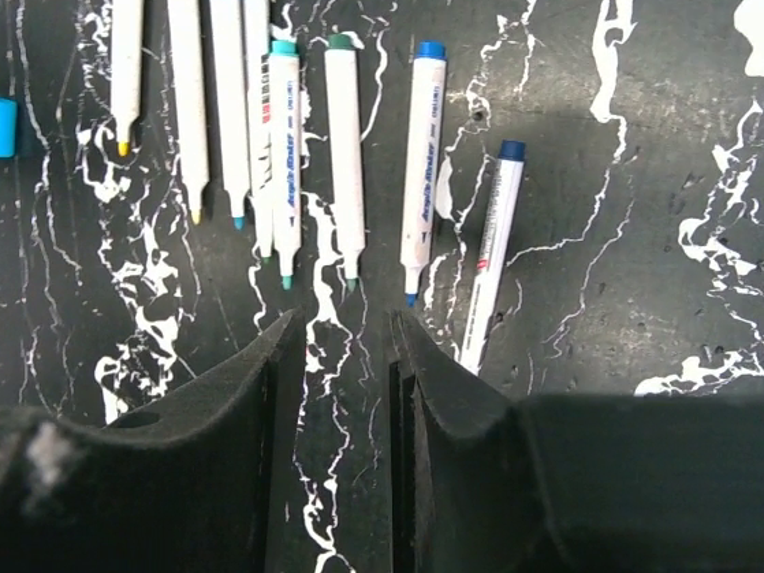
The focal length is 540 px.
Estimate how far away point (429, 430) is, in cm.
6.5
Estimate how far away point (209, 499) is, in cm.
5.6
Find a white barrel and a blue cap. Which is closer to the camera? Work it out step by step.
White barrel: pixel (429, 64), depth ~ 21.3 cm
Blue cap: pixel (2, 108), depth ~ 28.6 cm
Compare the depths: 21.3 < 28.6
Closer to the camera: white barrel
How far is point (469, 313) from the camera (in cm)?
24.1
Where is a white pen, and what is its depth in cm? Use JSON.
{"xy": [183, 6], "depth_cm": 24.2}
